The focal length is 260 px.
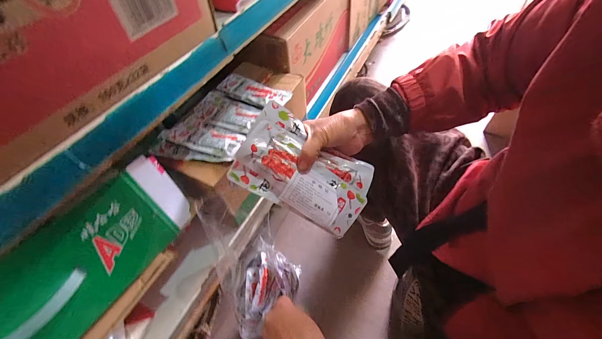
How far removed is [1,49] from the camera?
0.720 feet

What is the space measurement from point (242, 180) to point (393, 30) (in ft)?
4.566

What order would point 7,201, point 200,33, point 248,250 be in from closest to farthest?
point 7,201, point 200,33, point 248,250

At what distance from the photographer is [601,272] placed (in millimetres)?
128

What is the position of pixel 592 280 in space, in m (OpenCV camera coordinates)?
(0.145, 0.055, 0.130)

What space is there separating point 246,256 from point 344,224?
330 mm

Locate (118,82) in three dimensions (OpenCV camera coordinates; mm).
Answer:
(-218, -103, 313)

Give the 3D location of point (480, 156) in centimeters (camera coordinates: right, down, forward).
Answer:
(27.2, -2.0, 39.7)

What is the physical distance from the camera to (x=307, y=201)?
337 mm

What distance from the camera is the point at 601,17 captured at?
147mm

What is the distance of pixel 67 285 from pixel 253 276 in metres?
0.332

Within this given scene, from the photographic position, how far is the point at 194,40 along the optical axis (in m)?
0.388

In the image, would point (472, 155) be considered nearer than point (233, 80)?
Yes

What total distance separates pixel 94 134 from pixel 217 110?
0.281 m

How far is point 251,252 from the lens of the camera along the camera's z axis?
608 mm

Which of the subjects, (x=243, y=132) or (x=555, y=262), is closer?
(x=555, y=262)

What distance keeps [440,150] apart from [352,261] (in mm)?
431

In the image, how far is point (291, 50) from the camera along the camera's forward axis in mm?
634

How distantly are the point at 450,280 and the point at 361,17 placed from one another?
0.966 meters

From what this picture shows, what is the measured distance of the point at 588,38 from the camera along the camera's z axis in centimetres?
15.2

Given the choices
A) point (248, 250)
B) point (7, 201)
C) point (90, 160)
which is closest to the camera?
point (7, 201)

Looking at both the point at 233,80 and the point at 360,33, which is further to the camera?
the point at 360,33

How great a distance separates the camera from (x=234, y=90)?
59.7 centimetres
